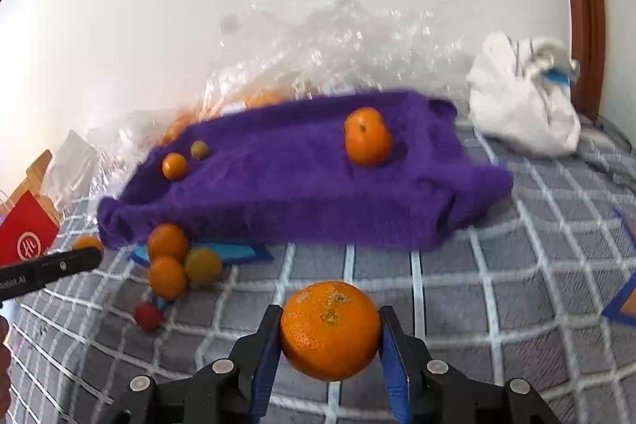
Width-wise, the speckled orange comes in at 3.7 cm.
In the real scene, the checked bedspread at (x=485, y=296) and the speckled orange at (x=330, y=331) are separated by 10.2 cm, point to point.
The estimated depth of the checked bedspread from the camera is 14.3 cm.
